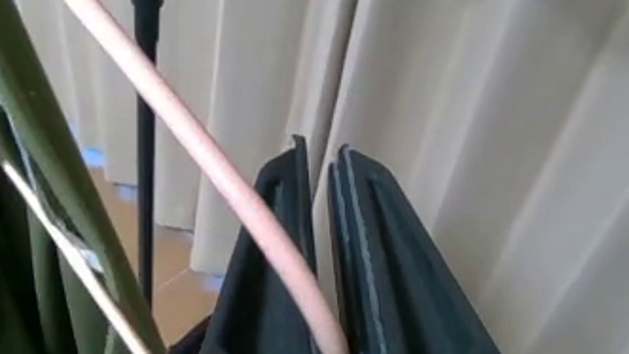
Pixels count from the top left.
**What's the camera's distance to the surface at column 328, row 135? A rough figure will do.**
~0.90 m

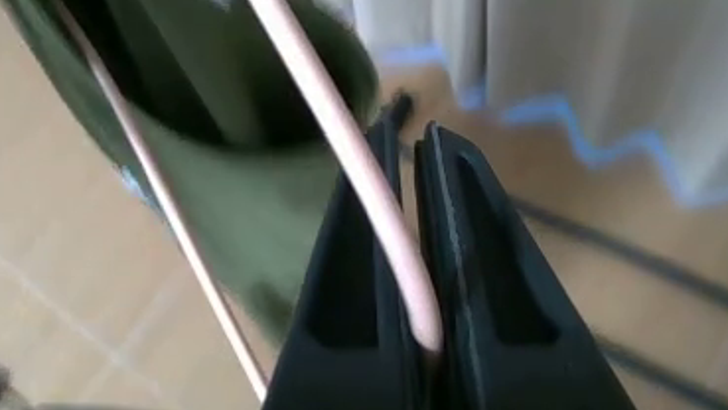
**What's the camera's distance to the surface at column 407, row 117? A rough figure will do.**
~1.14 m

